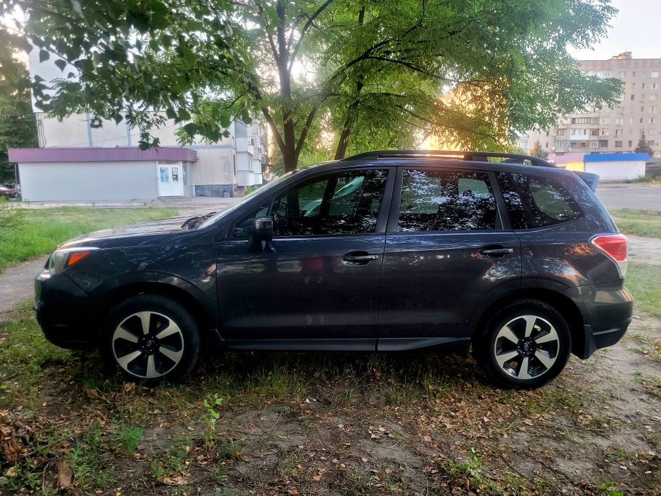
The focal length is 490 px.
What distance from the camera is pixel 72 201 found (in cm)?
3319

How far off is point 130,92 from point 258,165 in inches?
2236

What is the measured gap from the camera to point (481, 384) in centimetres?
409

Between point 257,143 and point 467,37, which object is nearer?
point 467,37

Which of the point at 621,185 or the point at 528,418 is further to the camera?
the point at 621,185

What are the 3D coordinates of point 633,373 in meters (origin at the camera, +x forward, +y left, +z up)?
(4.44, -2.74, -1.14)

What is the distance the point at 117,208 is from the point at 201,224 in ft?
79.4

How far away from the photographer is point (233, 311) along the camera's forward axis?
3.75 metres

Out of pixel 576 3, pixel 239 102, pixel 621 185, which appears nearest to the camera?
pixel 576 3

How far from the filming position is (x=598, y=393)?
4016 millimetres

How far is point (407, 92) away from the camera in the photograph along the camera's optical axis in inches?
324

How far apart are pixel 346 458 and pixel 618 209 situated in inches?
860

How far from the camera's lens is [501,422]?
3484mm

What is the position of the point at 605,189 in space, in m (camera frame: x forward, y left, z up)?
(43.69, -24.56, 5.24)

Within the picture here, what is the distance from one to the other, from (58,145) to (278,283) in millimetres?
39647

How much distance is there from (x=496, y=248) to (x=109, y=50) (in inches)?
127

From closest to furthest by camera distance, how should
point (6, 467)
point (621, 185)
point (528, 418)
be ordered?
point (6, 467), point (528, 418), point (621, 185)

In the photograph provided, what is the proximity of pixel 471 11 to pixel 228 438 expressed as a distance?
577cm

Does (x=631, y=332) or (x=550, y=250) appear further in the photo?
(x=631, y=332)

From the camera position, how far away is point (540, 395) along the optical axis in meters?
3.92

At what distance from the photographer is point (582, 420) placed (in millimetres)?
3537

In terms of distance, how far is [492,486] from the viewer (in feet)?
8.86

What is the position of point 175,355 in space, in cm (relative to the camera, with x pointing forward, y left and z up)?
(374, 119, -82)
